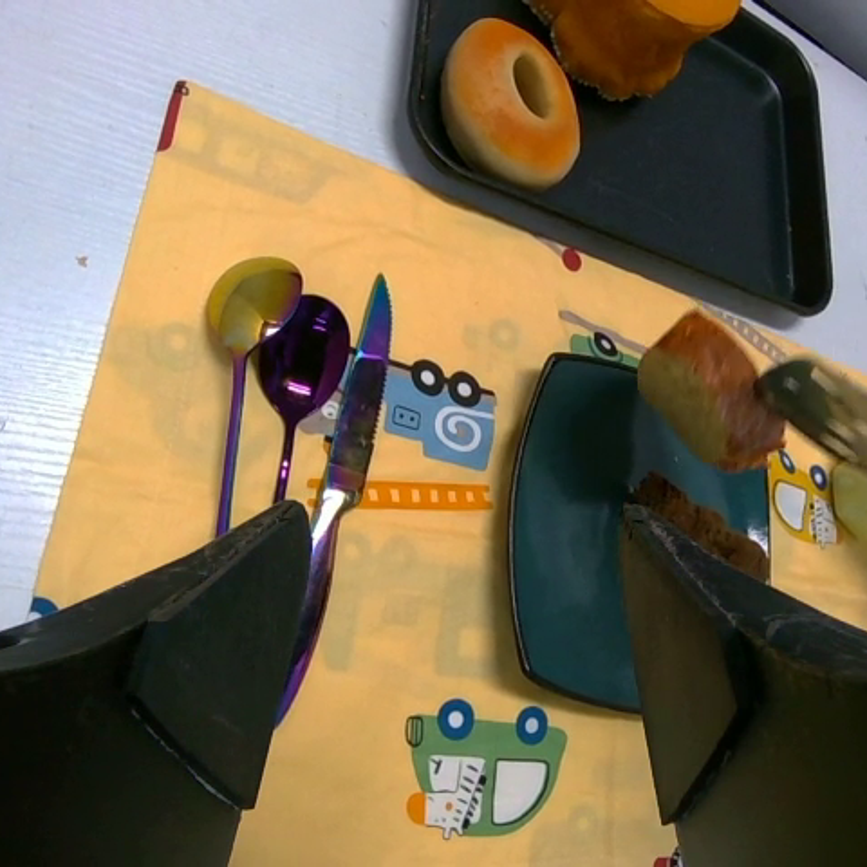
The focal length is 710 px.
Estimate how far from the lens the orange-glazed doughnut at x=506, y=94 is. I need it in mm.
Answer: approx. 373 mm
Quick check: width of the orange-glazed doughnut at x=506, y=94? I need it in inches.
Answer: approx. 3.2 in
